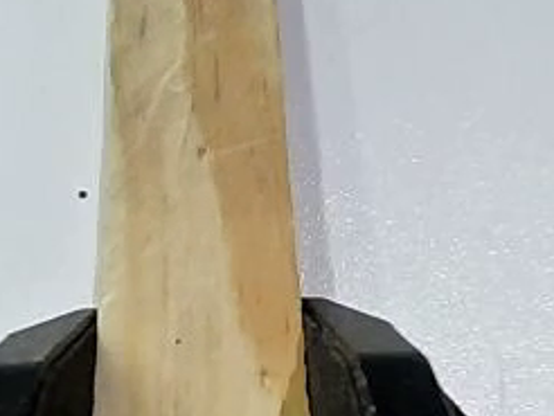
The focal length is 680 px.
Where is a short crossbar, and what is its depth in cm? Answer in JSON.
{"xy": [194, 167], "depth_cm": 11.1}
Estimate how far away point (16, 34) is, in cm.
14.7
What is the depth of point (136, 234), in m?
0.107
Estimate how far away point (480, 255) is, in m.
0.117
